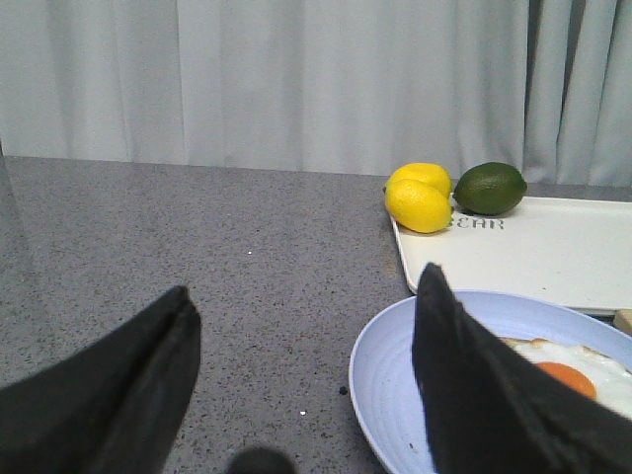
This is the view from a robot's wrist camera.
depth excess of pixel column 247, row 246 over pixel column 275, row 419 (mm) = 218
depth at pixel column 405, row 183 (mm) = 561
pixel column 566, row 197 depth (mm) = 712
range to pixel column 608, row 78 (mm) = 698
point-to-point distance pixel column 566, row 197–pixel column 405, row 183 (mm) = 302
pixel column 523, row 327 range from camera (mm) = 395
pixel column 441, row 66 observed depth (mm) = 694
